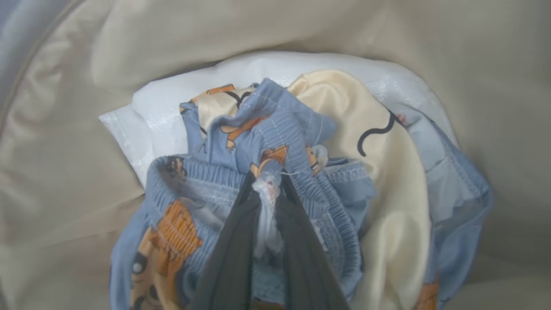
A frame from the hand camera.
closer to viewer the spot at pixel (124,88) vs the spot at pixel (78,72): the spot at pixel (78,72)
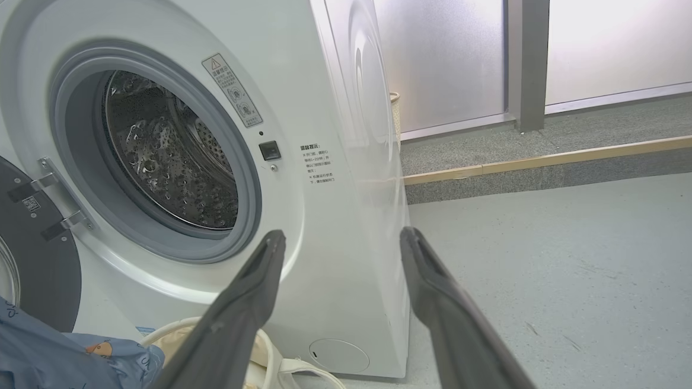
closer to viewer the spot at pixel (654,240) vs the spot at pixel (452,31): the spot at pixel (654,240)
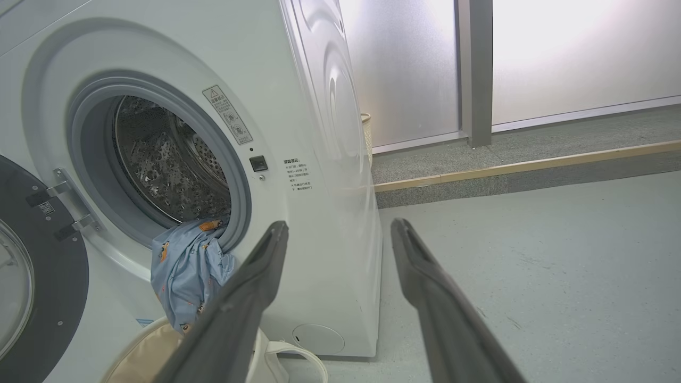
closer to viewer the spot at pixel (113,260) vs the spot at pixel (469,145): the spot at pixel (113,260)
